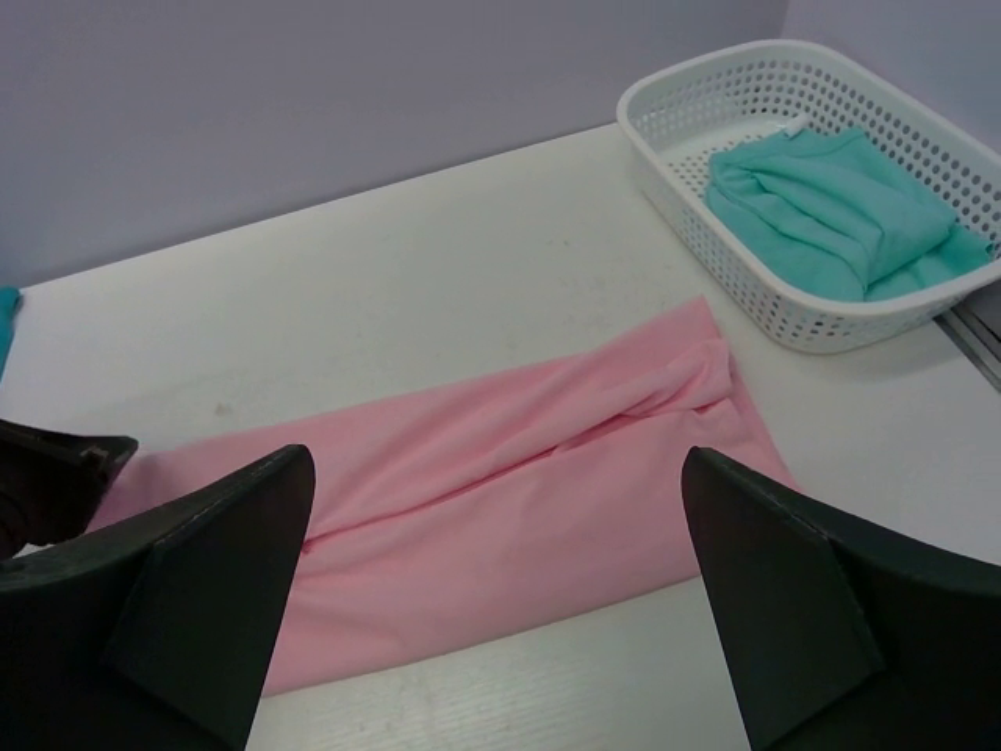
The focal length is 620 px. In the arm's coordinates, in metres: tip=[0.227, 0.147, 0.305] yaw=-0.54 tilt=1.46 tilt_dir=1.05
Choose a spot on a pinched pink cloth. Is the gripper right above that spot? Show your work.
Pinched pink cloth: at (491, 507)
Spot straight below the gripper: (571, 660)
Offset right in the picture ~ -0.053 m
Offset up in the picture ~ 0.107 m
Picture right, in the arm's axes = (cos(yaw), sin(yaw)) = (cos(-0.54), sin(-0.54)) = (0.858, -0.514)
Picture up, in the arm's axes = (-sin(yaw), cos(yaw)) = (0.514, 0.858)
Move = offset right * picture right + offset up * picture up = -0.053 * (0.858, -0.514) + 0.107 * (0.514, 0.858) = (0.010, 0.119) m
Goal = tip + move = (0.227, 0.147) + (0.010, 0.119) = (0.237, 0.266) m
Distance to move = sqrt(0.010**2 + 0.119**2) = 0.119 m
Lined up (within 0.02 m)? 0.119 >= 0.02, so no
